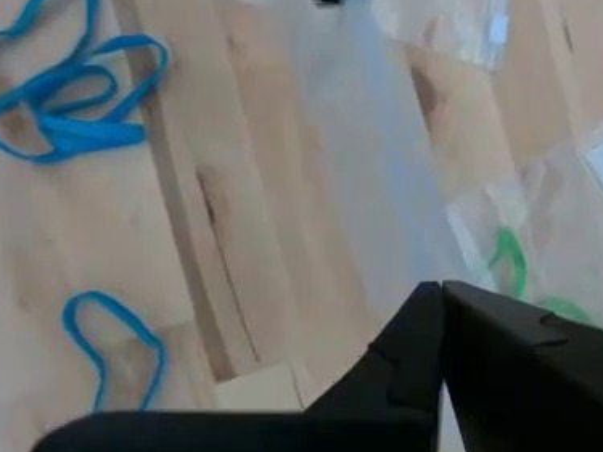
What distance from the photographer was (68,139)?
0.236 m

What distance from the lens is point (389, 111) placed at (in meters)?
0.258

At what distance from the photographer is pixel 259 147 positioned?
250 mm

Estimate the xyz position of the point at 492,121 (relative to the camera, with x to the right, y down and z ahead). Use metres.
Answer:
(0.102, -0.056, 0.266)

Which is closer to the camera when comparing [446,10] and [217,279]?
[217,279]

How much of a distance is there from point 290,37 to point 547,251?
0.173 metres

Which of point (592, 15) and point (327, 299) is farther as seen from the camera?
point (592, 15)

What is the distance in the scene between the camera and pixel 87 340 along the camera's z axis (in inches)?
9.34

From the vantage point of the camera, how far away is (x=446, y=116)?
262 millimetres

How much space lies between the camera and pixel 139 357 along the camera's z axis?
0.239 metres

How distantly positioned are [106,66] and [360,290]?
15.2 centimetres

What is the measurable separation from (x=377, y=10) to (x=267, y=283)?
0.147 metres

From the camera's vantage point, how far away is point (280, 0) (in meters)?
0.253

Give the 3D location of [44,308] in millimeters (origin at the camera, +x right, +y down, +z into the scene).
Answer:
(-105, 34, 236)

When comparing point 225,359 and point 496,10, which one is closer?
point 225,359

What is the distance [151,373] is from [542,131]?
0.230 m

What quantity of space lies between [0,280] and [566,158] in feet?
0.909

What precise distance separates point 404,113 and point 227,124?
0.087 meters

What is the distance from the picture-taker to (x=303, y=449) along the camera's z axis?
36 millimetres

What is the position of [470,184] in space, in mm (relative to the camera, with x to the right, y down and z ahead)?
(88, -22, 262)

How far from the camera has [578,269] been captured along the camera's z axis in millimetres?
266
